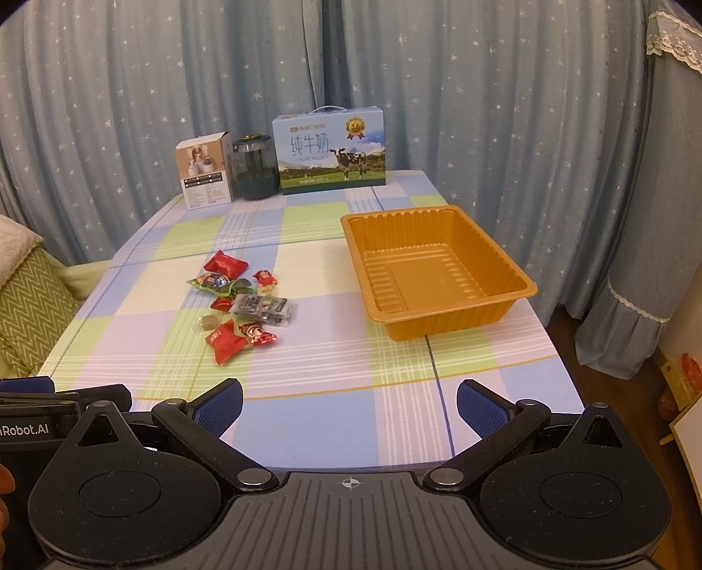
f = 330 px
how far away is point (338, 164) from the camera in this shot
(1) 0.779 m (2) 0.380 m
(1)
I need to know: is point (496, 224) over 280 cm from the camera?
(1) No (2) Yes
(1)
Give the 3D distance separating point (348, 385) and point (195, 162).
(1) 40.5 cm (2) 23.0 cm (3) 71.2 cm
(3)
